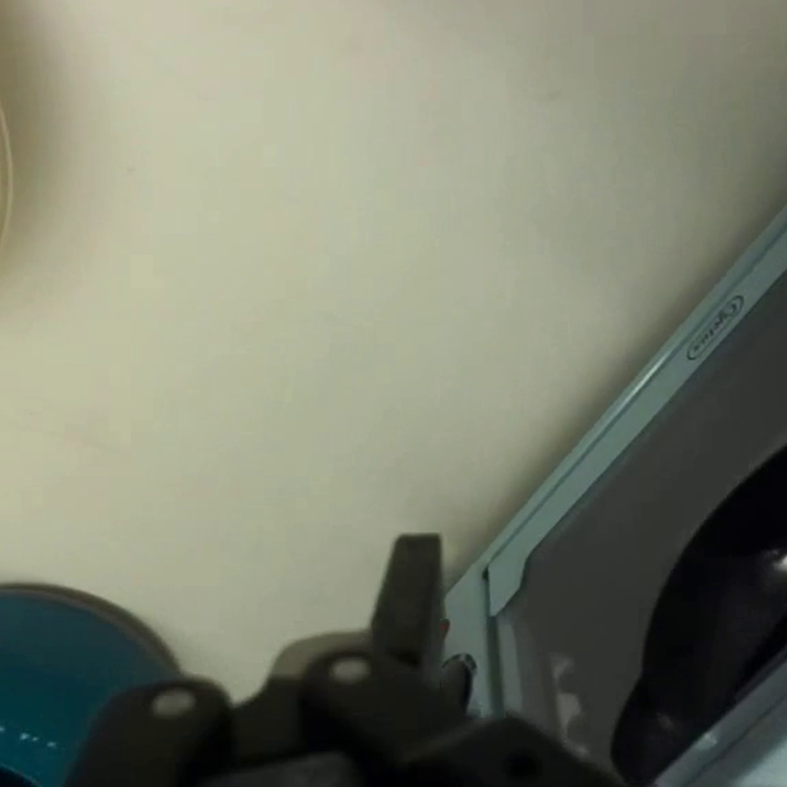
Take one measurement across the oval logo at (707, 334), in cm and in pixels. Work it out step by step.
Real size ≈ 2.6 cm
Edges: (686, 358), (742, 297)
Apparent size = √((742 - 686)² + (358 - 297)²) = 83 px
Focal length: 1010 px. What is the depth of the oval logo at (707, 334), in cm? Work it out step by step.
Depth = focal length · real size / apparent size = 1010 · 2.6 / 83 = 31.6 cm
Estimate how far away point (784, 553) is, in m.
0.195
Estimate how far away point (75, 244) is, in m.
0.345
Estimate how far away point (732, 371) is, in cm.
33.3
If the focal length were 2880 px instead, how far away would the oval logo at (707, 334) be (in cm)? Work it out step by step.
Depth = focal length · real size / apparent size = 2880 · 2.6 / 83 = 90.2 cm
